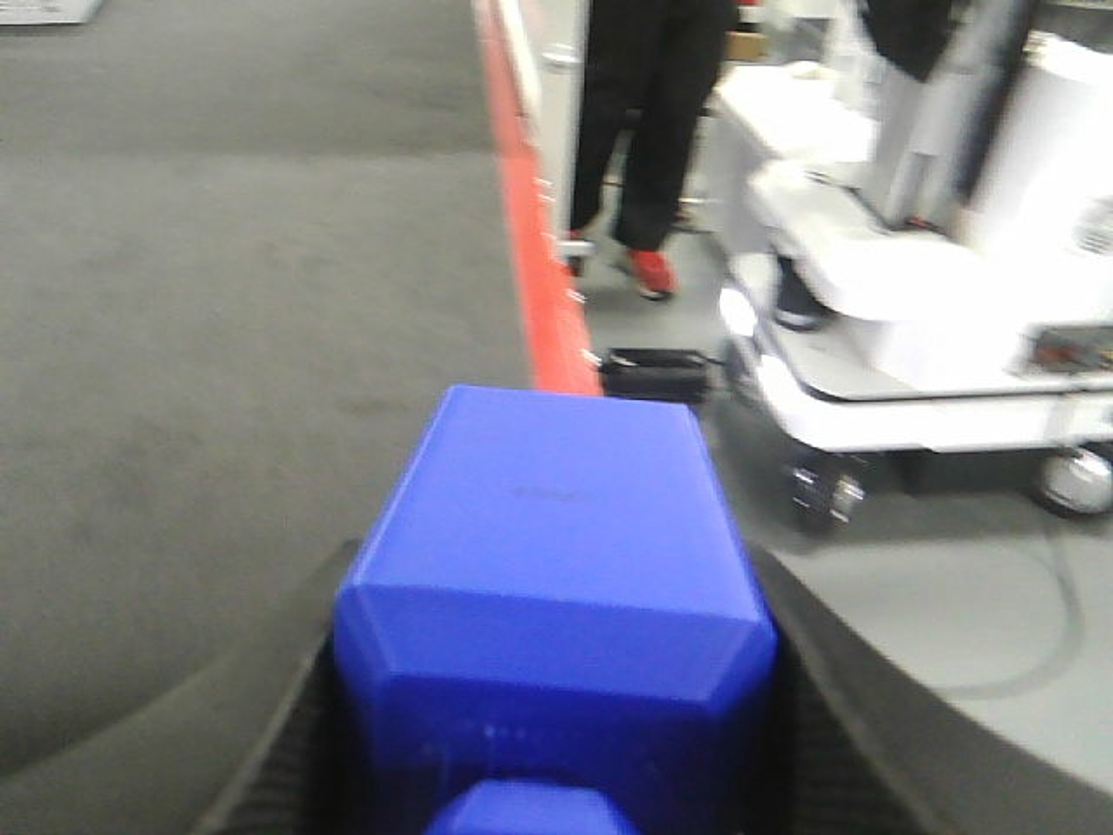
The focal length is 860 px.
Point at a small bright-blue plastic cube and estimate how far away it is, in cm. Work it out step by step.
Location: (553, 621)
Edge pixels: (336, 610), (764, 610)
Span in the image = 764 - 336 = 428 px
Actual span ~ 4.4 cm
Depth = focal length * actual span / span in the image = 860 * 4.4 / 428 = 8.8 cm
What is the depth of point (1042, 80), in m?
1.175
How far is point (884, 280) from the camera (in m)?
1.269
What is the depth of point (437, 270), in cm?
64.4
